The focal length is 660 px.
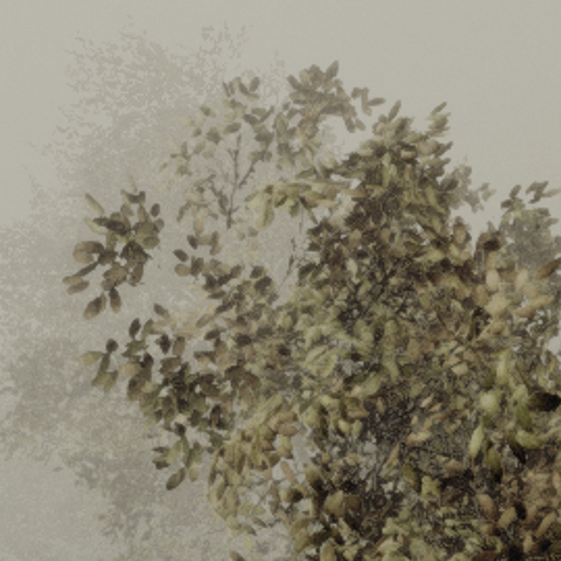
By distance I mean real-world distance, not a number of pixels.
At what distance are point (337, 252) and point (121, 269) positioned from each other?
139 cm

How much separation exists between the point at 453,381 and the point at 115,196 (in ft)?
46.8

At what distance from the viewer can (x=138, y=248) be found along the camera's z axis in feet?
14.4

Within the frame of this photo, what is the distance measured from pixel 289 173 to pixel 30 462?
21450 millimetres

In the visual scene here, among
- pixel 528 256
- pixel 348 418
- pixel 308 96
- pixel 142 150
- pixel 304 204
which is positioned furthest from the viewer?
pixel 142 150

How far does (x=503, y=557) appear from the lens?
4.19 m

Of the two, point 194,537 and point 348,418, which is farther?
point 194,537

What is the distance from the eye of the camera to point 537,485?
17.8ft

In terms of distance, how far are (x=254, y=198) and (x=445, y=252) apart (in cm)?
119

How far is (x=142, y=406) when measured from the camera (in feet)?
14.2

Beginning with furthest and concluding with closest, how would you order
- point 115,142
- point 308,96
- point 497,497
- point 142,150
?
point 115,142, point 142,150, point 308,96, point 497,497

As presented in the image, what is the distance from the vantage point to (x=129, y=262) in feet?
14.1

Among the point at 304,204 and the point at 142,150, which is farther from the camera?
the point at 142,150

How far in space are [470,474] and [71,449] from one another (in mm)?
12823

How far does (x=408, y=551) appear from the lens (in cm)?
515

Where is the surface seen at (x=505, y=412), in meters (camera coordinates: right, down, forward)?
(1.78, 1.01, 5.24)

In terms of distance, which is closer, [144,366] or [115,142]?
[144,366]

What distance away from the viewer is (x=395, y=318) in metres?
4.39

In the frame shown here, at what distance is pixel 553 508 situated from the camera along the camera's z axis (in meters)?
5.22

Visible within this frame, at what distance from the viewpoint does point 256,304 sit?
6.39 meters

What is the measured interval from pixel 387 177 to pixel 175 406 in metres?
2.01

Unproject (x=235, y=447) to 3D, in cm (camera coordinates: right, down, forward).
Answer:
(-27, 102, 433)
